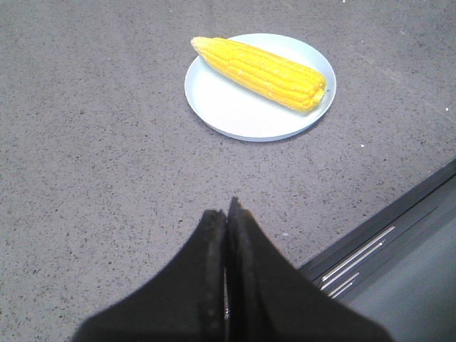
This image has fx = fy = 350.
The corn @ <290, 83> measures 4.6 cm across.
